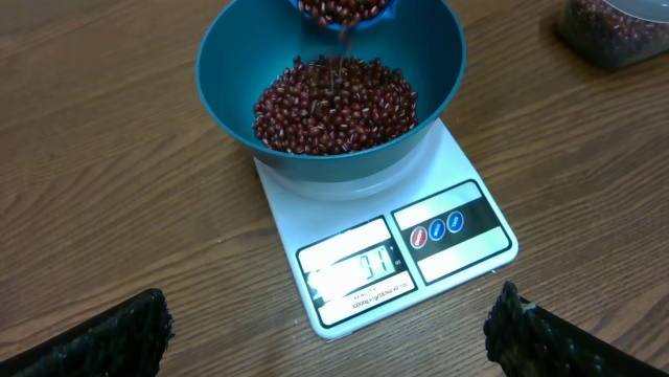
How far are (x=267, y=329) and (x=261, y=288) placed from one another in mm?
28

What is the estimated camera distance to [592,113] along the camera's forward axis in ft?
0.954

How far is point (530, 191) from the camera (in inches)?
10.36

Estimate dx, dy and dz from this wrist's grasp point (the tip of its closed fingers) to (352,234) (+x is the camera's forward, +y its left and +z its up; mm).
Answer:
(143, -13, 3)

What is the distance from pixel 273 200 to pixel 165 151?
13.0 cm

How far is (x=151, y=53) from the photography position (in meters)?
0.374

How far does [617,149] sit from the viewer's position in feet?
0.897

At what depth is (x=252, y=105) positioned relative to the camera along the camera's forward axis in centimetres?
26.2

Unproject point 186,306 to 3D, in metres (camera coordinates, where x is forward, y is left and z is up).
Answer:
(0.245, 0.108, -0.085)

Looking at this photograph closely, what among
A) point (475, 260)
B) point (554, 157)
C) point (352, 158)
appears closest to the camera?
point (352, 158)

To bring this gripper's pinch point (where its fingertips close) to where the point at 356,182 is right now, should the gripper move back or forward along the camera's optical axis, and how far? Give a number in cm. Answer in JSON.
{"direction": "forward", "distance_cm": 13.9}

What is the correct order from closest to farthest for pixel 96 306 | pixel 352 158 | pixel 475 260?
1. pixel 352 158
2. pixel 475 260
3. pixel 96 306

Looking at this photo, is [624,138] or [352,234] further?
[624,138]

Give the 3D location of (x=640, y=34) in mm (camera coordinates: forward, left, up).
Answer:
(268, -242, 123)

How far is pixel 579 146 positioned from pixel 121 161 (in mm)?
399

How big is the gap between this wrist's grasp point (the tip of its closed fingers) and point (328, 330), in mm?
133

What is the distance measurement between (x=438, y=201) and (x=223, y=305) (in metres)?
0.172

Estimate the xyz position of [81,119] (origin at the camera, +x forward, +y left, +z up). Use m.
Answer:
(0.337, 0.256, 0.070)

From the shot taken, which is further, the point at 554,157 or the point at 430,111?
the point at 554,157

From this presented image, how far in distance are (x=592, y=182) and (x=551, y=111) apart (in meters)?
0.072

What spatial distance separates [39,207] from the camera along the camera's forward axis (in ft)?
0.963

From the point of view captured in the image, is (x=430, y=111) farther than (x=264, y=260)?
No

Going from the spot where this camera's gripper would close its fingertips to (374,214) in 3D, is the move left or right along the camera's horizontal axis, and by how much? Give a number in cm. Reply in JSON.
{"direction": "right", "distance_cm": 2.9}

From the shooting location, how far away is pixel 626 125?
28.3cm

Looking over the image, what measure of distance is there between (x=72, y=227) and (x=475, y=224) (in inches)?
12.67

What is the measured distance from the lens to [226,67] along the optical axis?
240 mm

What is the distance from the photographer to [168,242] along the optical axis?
26.9 centimetres
